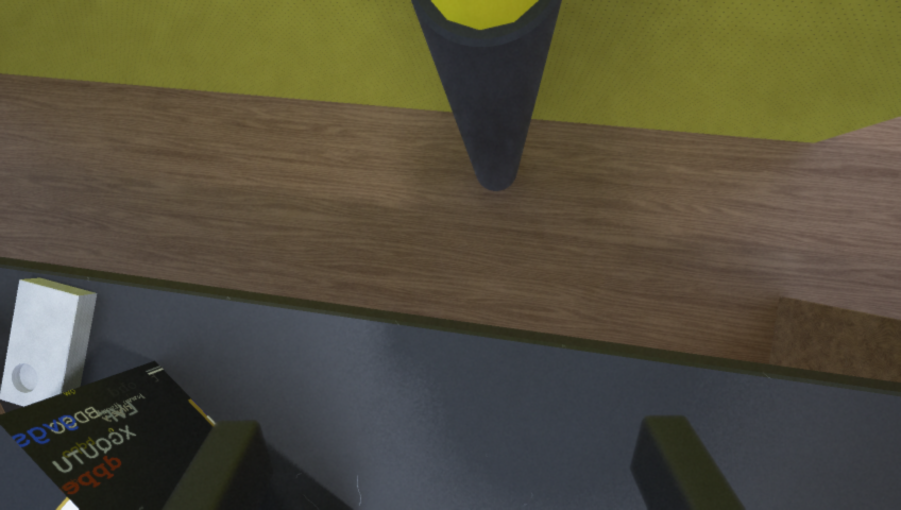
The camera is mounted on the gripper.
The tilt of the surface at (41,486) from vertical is 90°.
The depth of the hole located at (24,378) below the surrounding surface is 5 millimeters.
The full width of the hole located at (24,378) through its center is 20 millimeters.
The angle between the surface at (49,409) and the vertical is 0°.
